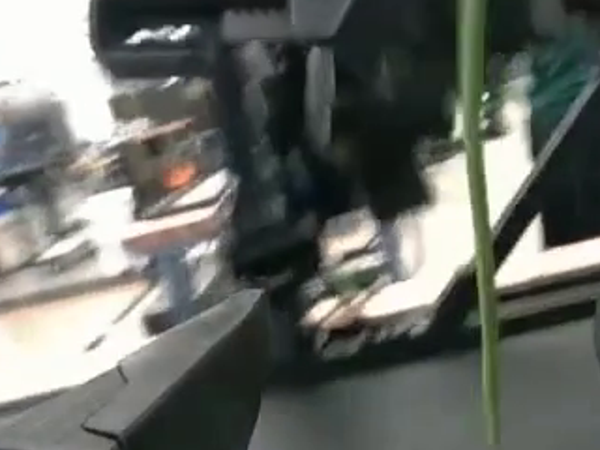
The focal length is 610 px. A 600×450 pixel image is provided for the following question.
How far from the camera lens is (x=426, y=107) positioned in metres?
0.194

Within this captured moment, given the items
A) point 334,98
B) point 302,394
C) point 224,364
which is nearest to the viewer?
point 224,364

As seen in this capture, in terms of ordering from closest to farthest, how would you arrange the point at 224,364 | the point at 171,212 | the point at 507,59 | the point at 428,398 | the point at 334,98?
the point at 224,364
the point at 507,59
the point at 334,98
the point at 428,398
the point at 171,212

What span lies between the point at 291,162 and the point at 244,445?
222mm

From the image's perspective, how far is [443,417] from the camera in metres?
0.409

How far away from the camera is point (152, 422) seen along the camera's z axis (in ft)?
0.219

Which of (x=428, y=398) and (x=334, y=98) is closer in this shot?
(x=334, y=98)

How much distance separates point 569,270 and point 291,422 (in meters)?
0.268

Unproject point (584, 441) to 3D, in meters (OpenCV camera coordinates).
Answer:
(0.168, 0.129, 0.341)

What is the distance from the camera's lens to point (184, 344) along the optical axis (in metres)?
0.084

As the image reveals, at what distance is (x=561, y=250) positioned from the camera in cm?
53.1

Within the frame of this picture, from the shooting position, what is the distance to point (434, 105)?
0.634 ft

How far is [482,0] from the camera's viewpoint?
5.07 inches

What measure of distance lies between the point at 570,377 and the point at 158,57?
1.182 ft

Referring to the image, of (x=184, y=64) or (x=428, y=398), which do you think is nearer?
(x=184, y=64)

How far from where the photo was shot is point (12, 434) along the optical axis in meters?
0.062

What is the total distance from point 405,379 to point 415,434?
0.073m

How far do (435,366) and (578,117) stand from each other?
0.235 metres

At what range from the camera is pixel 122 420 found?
0.065 m

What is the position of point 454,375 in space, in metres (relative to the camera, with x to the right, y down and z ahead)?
(0.119, 0.116, 0.455)

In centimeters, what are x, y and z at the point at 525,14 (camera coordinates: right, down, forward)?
(5.8, -5.4, 14.8)

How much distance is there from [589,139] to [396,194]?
295mm

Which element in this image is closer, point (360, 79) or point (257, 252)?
point (360, 79)
